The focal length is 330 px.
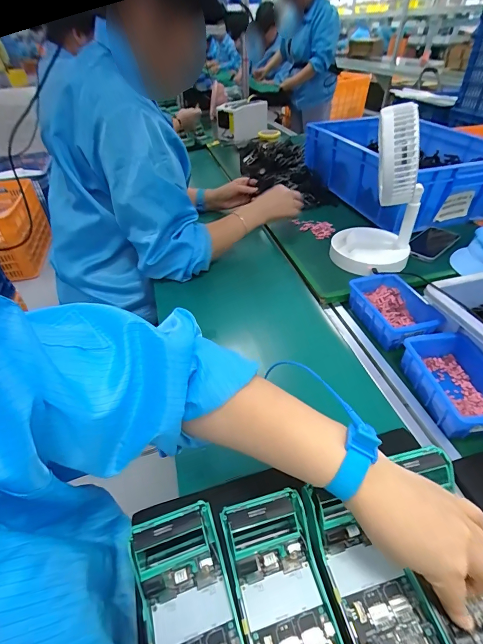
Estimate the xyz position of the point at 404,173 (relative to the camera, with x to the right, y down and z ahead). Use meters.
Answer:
(0.254, -0.231, 0.513)

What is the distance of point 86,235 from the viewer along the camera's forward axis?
2.153 ft

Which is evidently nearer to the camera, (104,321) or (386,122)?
(104,321)

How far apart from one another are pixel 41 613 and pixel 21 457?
84mm

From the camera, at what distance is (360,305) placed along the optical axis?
1.912ft

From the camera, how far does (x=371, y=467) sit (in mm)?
274

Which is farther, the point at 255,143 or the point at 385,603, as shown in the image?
the point at 255,143

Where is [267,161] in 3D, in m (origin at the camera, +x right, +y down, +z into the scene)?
(0.086, -0.522, 1.072)

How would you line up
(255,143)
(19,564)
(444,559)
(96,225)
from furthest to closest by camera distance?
(255,143), (96,225), (444,559), (19,564)

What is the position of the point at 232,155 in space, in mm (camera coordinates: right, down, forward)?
(-34, -637, 1263)

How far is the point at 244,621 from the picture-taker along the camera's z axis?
0.272m

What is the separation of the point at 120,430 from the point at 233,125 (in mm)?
1285

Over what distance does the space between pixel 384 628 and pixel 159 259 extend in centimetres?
59.8

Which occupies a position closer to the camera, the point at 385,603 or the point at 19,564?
the point at 19,564

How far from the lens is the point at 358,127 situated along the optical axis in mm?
934

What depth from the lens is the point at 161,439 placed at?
269 millimetres

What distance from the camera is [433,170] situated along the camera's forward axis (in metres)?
0.647

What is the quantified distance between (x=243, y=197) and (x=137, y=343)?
0.707m

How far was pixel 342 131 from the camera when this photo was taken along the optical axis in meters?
0.939

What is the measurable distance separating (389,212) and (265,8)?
1401 millimetres

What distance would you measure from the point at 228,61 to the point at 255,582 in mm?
2402

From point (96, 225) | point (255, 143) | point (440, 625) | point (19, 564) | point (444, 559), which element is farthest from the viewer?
point (255, 143)

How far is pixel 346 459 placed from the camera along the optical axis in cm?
27.1
